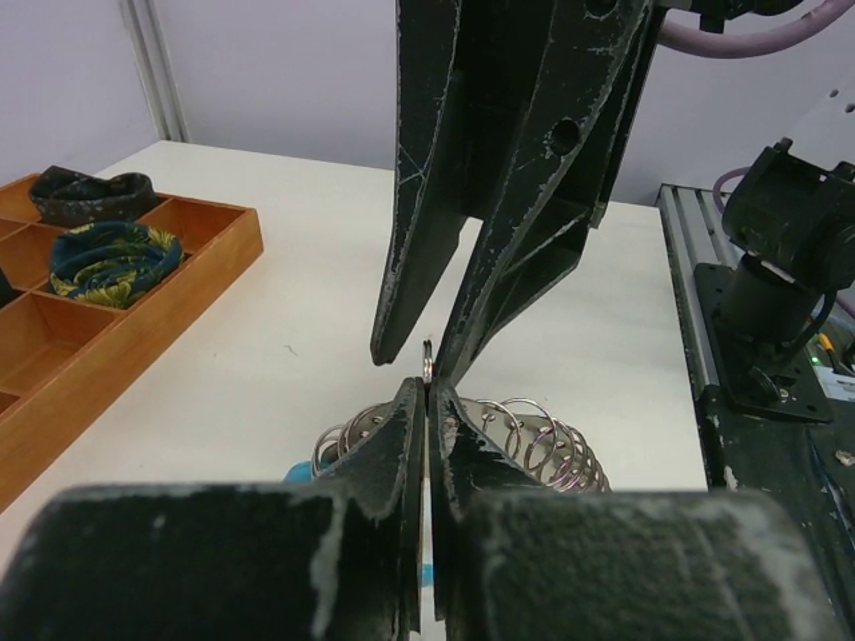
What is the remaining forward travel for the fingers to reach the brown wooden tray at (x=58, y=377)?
9 centimeters in the pointing direction.
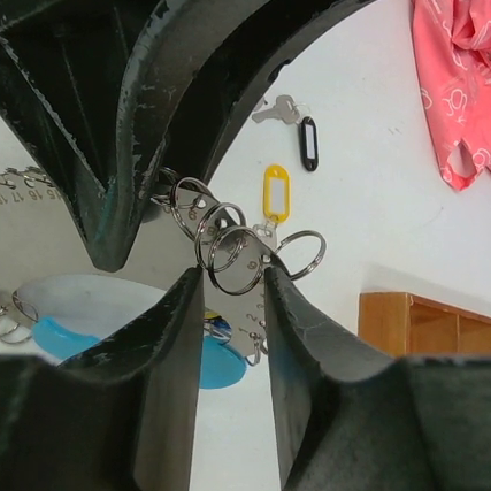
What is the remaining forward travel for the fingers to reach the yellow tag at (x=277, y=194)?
17 centimeters in the pointing direction.
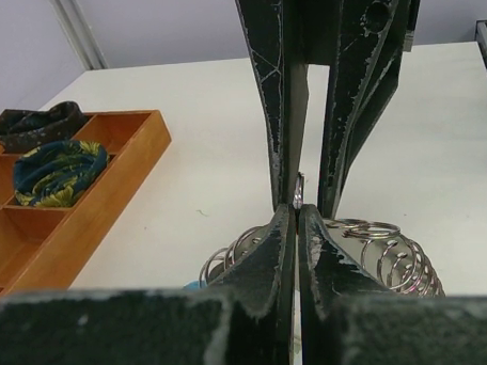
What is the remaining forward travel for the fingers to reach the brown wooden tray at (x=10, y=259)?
10 centimeters in the pointing direction.
